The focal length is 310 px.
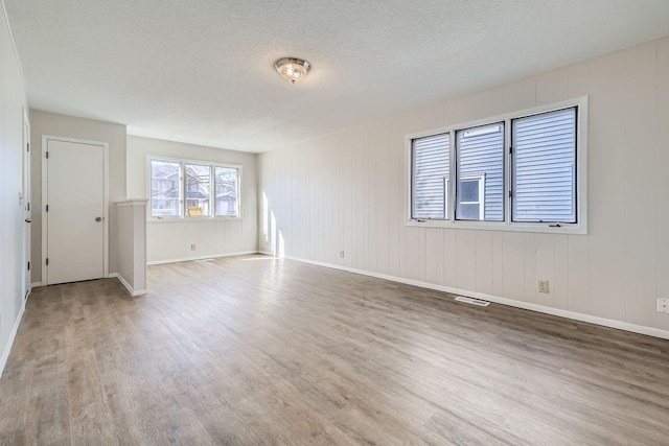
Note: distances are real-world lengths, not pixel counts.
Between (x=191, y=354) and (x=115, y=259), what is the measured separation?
369 cm

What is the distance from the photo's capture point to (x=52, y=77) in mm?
3264

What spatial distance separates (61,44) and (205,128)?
265 centimetres

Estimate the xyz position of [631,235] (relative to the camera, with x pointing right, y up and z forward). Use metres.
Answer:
(2.60, -0.11, 2.70)

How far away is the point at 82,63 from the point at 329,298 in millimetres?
3485

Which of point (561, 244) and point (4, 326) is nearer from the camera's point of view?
point (4, 326)

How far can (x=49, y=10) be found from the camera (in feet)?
7.17

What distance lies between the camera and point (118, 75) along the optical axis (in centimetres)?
320

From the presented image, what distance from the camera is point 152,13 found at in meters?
2.20

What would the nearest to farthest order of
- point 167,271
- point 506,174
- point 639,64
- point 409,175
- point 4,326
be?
point 4,326 < point 639,64 < point 506,174 < point 409,175 < point 167,271

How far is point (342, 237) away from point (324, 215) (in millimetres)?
613

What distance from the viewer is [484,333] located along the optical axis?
2.66 m

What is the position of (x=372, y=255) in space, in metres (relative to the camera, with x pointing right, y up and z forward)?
(0.61, -0.52, 4.95)

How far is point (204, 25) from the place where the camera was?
2344 mm

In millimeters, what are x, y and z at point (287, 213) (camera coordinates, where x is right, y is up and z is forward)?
(-1017, 206, 6742)

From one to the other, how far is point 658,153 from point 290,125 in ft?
14.3

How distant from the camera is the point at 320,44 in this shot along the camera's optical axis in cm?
260

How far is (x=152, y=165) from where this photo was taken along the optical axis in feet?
19.7

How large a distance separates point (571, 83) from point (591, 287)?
198 centimetres

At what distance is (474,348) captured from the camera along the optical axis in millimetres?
2383

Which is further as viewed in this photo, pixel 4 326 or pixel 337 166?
pixel 337 166

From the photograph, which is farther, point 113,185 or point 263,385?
point 113,185

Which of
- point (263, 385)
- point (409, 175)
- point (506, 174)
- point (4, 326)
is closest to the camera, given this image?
point (263, 385)
